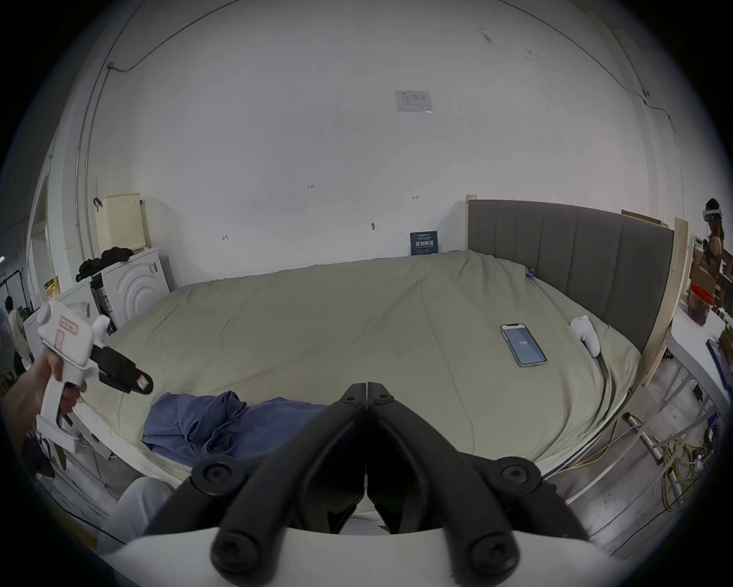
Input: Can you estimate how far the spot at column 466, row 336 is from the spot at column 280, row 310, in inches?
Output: 22.7 in
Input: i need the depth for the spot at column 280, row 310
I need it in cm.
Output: 69.5 cm
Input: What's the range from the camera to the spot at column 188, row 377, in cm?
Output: 39.2 cm
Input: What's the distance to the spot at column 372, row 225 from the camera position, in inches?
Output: 50.0 in
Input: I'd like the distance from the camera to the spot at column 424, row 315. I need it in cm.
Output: 58.0 cm
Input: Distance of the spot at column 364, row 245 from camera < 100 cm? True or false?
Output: false
